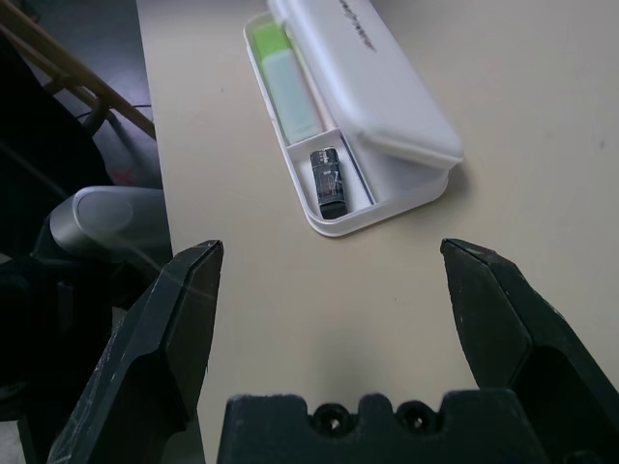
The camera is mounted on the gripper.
Give me the range from the camera to point 72,235. (Unit: inches) Answer: 15.6 inches.
Give me the range from the camera to point 541,20. (Unit: inches) Answer: 9.8 inches.
Give me the range from the camera to point 542,281. (Unit: inches) Answer: 7.2 inches.
